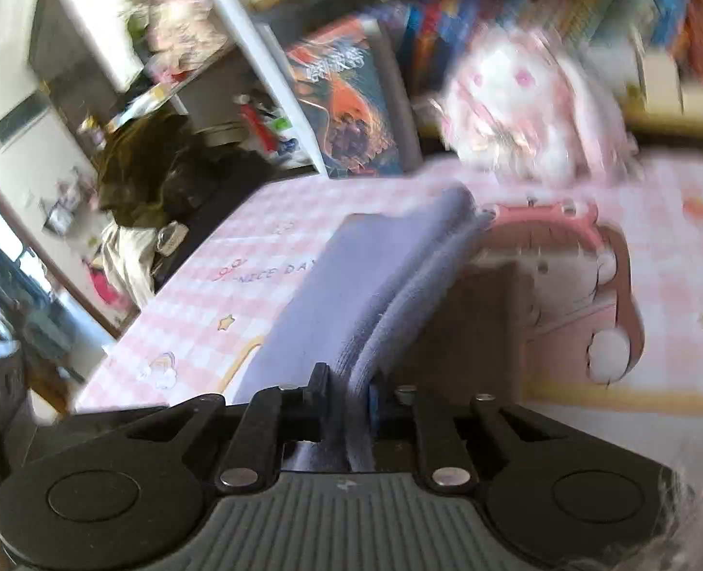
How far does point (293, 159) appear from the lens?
73.8cm

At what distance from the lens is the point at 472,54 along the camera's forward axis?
12.91 inches

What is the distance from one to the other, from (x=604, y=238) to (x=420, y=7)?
1.309 feet

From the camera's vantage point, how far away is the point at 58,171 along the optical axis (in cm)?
163.7

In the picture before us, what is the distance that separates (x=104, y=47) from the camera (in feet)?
3.424

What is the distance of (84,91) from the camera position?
4.307 feet

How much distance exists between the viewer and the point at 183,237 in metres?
0.621

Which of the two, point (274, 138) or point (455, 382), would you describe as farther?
point (274, 138)

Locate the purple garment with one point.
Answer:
(357, 279)

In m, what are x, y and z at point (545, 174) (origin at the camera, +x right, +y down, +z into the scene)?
(0.203, -0.116, 0.325)

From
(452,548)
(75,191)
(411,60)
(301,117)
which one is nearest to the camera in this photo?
(452,548)

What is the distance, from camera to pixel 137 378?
1.341 ft

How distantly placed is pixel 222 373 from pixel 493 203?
0.335 m

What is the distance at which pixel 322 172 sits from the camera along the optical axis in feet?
2.019

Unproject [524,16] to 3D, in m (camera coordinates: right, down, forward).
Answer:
(0.226, -0.346, 0.328)

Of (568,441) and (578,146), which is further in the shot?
(578,146)

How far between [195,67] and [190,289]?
0.426 meters

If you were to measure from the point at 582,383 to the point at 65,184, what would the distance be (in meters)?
2.570
